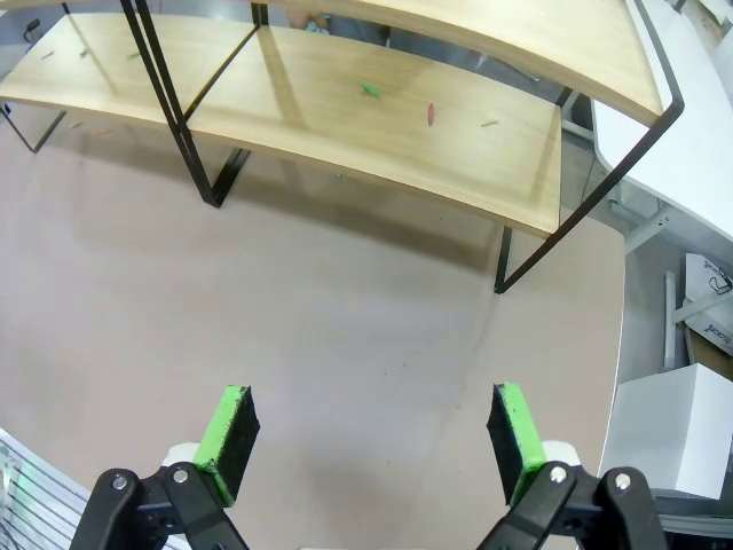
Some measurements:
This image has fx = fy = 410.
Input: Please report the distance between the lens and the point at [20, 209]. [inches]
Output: 19.9 inches
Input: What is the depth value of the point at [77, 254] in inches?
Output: 19.3 inches
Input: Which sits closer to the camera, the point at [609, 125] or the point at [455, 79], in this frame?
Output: the point at [455, 79]
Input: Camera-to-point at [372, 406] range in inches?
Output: 18.1 inches
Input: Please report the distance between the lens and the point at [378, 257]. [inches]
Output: 20.6 inches
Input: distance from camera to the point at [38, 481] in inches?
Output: 19.0 inches
